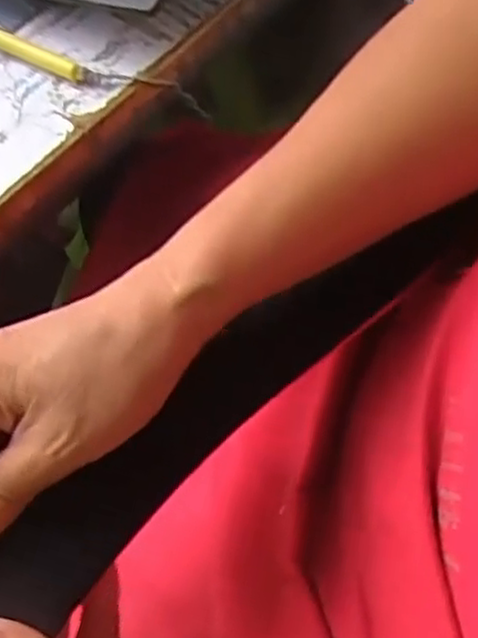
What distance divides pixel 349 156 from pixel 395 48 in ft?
0.19

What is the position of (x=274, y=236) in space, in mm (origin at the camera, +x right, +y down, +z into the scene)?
(14, -32, 290)

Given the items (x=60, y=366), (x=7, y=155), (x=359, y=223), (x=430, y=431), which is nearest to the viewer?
(x=60, y=366)

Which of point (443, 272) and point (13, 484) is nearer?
point (13, 484)

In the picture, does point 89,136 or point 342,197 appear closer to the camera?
point 342,197

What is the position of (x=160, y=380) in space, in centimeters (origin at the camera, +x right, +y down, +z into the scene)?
(-3.0, 2.3, 27.6)

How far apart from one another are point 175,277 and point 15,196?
7.73 inches

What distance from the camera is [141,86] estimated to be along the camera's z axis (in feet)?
1.53

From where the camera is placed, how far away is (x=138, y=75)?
0.47 metres

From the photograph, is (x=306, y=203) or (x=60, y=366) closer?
(x=60, y=366)

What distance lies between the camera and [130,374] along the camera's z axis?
26.9 centimetres

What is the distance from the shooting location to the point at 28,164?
1.424ft

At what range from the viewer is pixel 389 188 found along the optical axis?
317 mm

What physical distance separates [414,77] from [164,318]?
0.15 m

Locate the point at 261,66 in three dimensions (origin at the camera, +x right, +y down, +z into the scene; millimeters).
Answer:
(27, -301, 901)

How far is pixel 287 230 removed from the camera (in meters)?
0.29

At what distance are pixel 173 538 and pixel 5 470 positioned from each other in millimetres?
113

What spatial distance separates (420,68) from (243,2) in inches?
9.11

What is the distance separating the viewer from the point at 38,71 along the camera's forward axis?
46.5 centimetres

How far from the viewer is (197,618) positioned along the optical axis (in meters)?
0.34

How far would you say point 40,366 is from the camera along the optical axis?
26.1 centimetres

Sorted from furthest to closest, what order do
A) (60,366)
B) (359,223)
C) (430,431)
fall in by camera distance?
(359,223) → (430,431) → (60,366)

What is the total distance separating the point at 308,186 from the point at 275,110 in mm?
709
